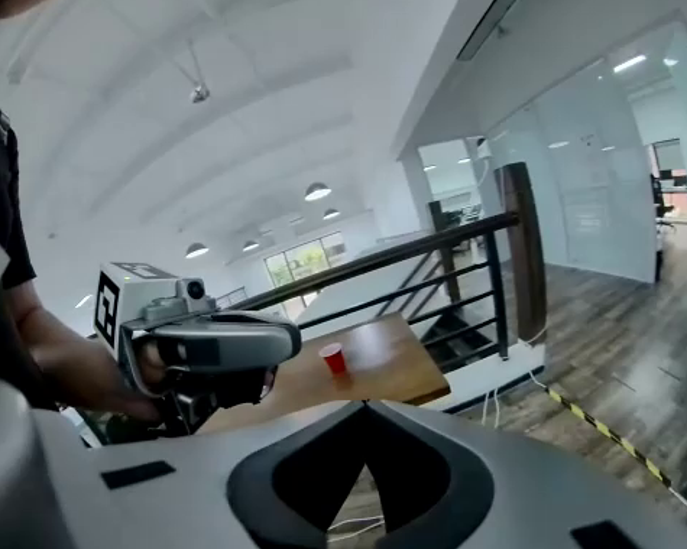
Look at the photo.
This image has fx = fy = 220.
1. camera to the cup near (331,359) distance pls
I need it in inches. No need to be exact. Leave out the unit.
26
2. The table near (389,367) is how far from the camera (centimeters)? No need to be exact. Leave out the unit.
61
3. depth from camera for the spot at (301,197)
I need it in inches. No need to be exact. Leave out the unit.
265
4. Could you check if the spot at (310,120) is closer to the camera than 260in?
yes
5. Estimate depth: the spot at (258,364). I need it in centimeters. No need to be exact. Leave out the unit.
14
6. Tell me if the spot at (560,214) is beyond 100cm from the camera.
yes
